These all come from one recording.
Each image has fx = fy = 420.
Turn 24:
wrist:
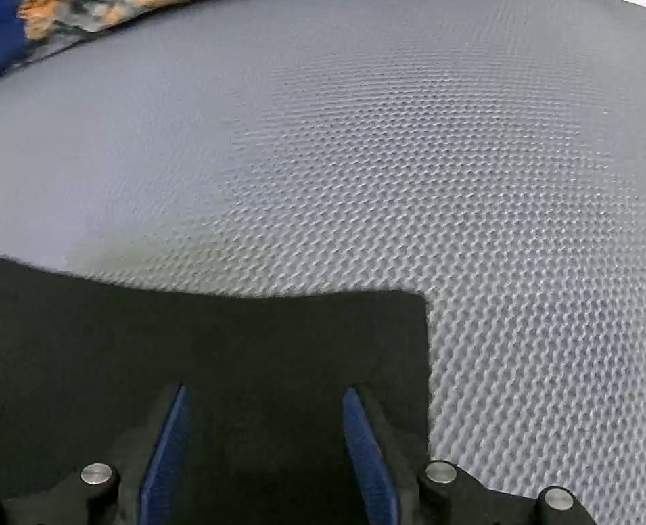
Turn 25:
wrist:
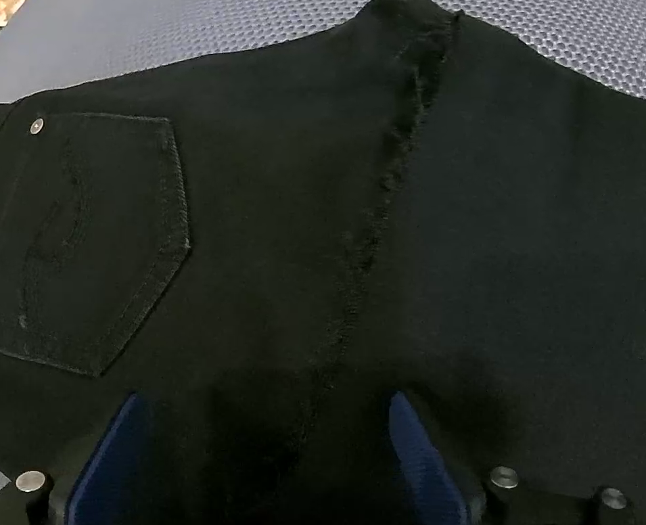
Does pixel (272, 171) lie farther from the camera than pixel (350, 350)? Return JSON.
{"result": true}
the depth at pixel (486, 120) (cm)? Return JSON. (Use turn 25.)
{"result_cm": 13.8}
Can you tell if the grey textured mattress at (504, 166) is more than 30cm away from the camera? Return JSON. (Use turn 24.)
{"result": false}
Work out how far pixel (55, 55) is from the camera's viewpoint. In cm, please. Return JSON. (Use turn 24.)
{"result_cm": 36.9}
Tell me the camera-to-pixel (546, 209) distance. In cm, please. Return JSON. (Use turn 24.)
{"result_cm": 19.2}
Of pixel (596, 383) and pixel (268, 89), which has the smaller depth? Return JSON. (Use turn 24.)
{"result": "pixel (596, 383)"}
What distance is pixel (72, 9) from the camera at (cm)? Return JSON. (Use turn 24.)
{"result_cm": 32.6}
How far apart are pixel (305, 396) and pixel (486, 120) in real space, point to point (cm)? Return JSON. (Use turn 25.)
{"result_cm": 11.4}
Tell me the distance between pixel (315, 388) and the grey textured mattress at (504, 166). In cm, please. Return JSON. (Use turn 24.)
{"result_cm": 15.2}
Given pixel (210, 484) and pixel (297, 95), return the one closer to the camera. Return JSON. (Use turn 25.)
{"result": "pixel (210, 484)"}
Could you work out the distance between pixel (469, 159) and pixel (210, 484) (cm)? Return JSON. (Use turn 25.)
{"result_cm": 13.8}
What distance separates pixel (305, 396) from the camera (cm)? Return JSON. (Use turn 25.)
{"result_cm": 12.2}
